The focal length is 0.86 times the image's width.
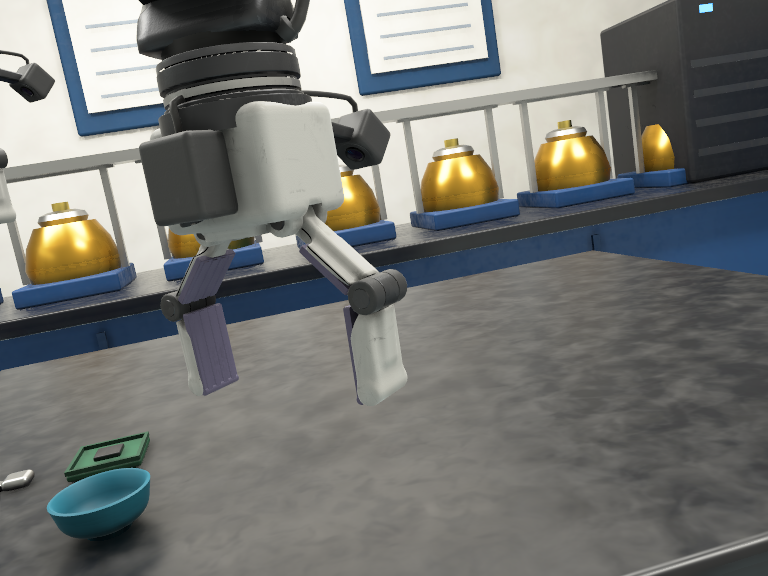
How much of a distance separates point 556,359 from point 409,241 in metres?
1.590

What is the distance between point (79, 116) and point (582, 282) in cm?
349.5

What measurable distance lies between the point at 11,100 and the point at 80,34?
54.8 cm

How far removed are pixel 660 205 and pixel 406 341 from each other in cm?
180.4

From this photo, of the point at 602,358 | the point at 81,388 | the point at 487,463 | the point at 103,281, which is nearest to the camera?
the point at 487,463

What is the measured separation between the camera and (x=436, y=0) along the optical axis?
4.215m

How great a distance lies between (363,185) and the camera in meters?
2.662

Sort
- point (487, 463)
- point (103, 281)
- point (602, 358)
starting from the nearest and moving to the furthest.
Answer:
point (487, 463)
point (602, 358)
point (103, 281)

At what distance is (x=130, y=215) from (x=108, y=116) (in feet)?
1.924

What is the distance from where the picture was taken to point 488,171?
8.998 ft

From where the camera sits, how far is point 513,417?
710 millimetres

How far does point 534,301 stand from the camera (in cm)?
123.3

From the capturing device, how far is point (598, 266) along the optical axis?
146.6 cm

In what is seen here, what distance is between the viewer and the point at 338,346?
45.05 inches

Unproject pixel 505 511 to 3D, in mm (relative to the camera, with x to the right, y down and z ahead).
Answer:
(96, 176, 526)

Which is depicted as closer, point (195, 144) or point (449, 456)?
point (195, 144)

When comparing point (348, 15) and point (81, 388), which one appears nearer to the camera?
point (81, 388)

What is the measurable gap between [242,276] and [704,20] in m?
2.118

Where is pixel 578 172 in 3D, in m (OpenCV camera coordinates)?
(0.807, -0.479, 2.772)

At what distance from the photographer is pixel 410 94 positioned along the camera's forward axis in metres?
4.307

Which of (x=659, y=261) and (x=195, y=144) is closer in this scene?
(x=195, y=144)

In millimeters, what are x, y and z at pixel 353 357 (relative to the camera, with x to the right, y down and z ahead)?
(-13, 30, 287)

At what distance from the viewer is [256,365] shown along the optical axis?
3.641 ft
